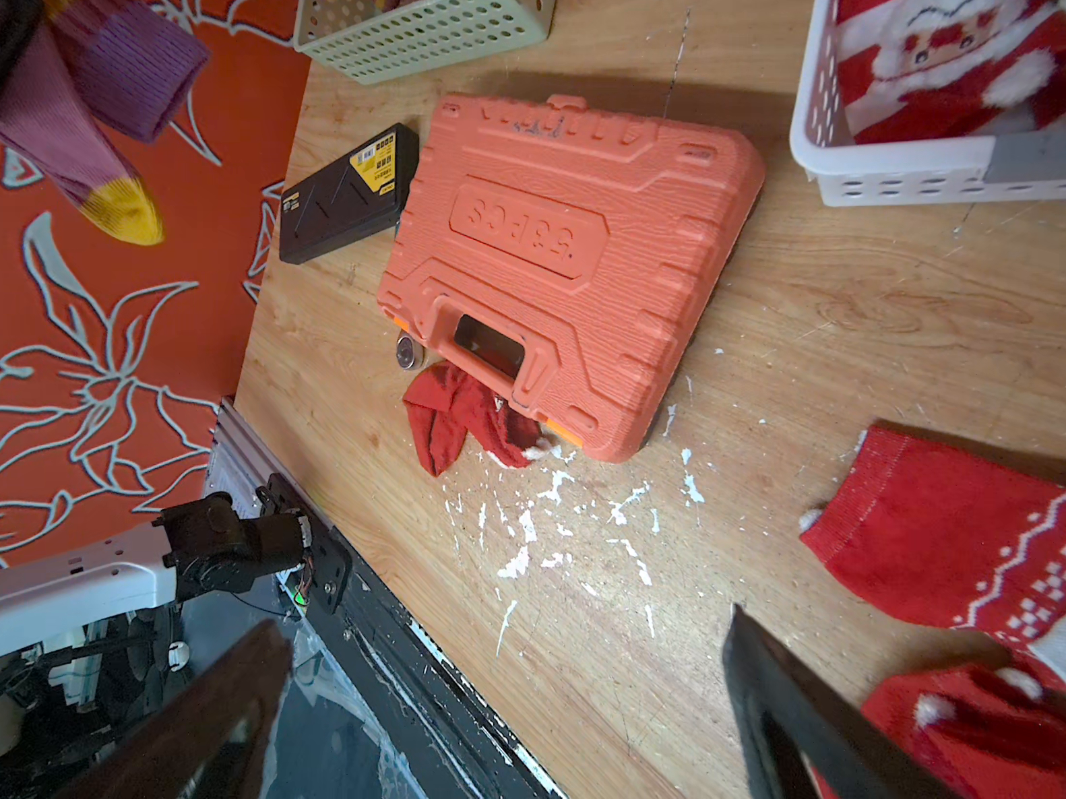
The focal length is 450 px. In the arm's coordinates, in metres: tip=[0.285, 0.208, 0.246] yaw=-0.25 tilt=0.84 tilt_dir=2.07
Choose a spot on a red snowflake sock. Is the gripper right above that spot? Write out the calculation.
Red snowflake sock: pixel (958, 541)
Where the gripper would land: (736, 513)
Offset right in the picture ≈ 0.095 m
Offset up in the picture ≈ -0.001 m
Picture right, in the arm's axes = (cos(yaw), sin(yaw)) = (cos(-0.25), sin(-0.25)) = (0.969, -0.247)
Picture up, in the arm's axes = (-sin(yaw), cos(yaw)) = (0.247, 0.969)
Move = offset right · picture right + offset up · picture up = 0.095 · (0.969, -0.247) + (-0.001) · (0.247, 0.969) = (0.092, -0.024) m
Goal = tip + move = (0.285, 0.208) + (0.092, -0.024) = (0.377, 0.184) m
Distance to move = √(0.092² + (-0.024)²) = 0.095 m
Lined up (within 0.02 m)? 0.095 ≥ 0.02, so no
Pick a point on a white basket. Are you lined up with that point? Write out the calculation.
White basket: pixel (459, 25)
Where the gripper would land: (736, 513)
Offset right in the picture ≈ -0.187 m
Offset up in the picture ≈ 0.367 m
Picture right, in the arm's axes = (cos(yaw), sin(yaw)) = (cos(-0.25), sin(-0.25)) = (0.969, -0.247)
Picture up, in the arm's axes = (-sin(yaw), cos(yaw)) = (0.247, 0.969)
Move = offset right · picture right + offset up · picture up = -0.187 · (0.969, -0.247) + 0.367 · (0.247, 0.969) = (-0.091, 0.402) m
Goal = tip + move = (0.285, 0.208) + (-0.091, 0.402) = (0.194, 0.610) m
Distance to move = √((-0.091)² + 0.402²) = 0.412 m
Lined up (within 0.02 m)? 0.412 ≥ 0.02, so no
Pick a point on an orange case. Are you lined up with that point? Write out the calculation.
Orange case: pixel (571, 221)
Where the gripper would land: (736, 513)
Offset right in the picture ≈ -0.078 m
Offset up in the picture ≈ 0.172 m
Picture right, in the arm's axes = (cos(yaw), sin(yaw)) = (cos(-0.25), sin(-0.25)) = (0.969, -0.247)
Picture up, in the arm's axes = (-sin(yaw), cos(yaw)) = (0.247, 0.969)
Move = offset right · picture right + offset up · picture up = -0.078 · (0.969, -0.247) + 0.172 · (0.247, 0.969) = (-0.033, 0.186) m
Goal = tip + move = (0.285, 0.208) + (-0.033, 0.186) = (0.252, 0.394) m
Distance to move = √((-0.033)² + 0.186²) = 0.189 m
Lined up (within 0.02 m)? 0.189 ≥ 0.02, so no
